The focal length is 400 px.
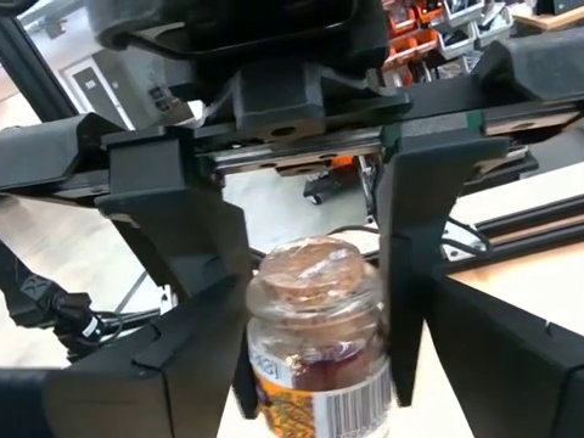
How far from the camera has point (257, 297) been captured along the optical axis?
116 millimetres

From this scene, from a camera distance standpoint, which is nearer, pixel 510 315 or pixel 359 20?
pixel 510 315

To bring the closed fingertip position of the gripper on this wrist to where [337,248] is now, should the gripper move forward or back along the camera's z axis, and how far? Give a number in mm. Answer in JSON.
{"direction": "forward", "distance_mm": 21}

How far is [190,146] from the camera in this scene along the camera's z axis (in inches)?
4.57

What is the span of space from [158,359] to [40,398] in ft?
0.086

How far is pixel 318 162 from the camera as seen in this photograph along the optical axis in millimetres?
133

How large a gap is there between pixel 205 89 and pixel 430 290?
0.081 metres

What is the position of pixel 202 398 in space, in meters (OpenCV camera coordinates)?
(-0.017, 0.034, 0.073)

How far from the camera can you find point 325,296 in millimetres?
110

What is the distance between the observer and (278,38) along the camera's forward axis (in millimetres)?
97

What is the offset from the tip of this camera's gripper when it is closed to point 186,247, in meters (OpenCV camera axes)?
(-0.043, -0.011, 0.009)

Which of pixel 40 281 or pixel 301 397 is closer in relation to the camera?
pixel 301 397

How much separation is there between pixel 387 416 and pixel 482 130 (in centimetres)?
8.3

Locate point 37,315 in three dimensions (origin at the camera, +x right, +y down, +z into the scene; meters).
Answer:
(-0.411, 0.156, 0.630)

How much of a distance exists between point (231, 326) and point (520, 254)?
0.506 metres

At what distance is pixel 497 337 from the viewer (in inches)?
2.89

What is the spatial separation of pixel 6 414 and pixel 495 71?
0.117 metres

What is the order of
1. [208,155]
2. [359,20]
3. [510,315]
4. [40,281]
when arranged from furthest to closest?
1. [40,281]
2. [208,155]
3. [359,20]
4. [510,315]

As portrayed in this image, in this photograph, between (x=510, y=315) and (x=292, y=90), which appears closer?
(x=510, y=315)

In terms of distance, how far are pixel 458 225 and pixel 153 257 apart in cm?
43.7

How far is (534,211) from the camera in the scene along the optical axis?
1.725 ft

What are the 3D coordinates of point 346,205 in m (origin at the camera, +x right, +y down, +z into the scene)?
(0.341, -0.088, 2.479)

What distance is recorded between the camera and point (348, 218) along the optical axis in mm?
2336

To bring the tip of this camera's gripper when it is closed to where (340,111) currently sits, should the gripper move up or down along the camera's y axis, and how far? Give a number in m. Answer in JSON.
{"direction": "up", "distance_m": 0.049}

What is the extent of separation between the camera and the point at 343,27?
3.82 inches

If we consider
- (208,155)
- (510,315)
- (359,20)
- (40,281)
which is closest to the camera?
(510,315)

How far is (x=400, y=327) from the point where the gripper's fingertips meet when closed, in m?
0.023
